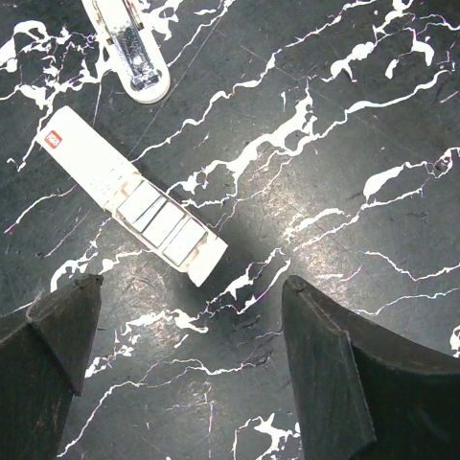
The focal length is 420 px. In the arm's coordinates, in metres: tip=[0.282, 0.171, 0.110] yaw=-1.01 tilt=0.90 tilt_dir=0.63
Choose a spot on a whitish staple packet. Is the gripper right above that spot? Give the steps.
Whitish staple packet: at (138, 203)
Where the gripper would land: (206, 269)
Gap right in the image ~ -0.038 m
Gap up in the image ~ 0.037 m
Image right, in the arm's axes = (cos(yaw), sin(yaw)) = (cos(-1.01), sin(-1.01)) = (0.532, -0.847)
Image up, in the arm's axes = (-sin(yaw), cos(yaw)) = (0.847, 0.532)
Move = gap right * image right + gap up * image up = -0.038 * (0.532, -0.847) + 0.037 * (0.847, 0.532) = (0.011, 0.052) m
Target = tip + move = (0.282, 0.171) + (0.011, 0.052) = (0.293, 0.223) m
Length of the move = sqrt(0.011**2 + 0.052**2) = 0.053 m
Lined up (within 0.02 m)? 0.053 >= 0.02, so no
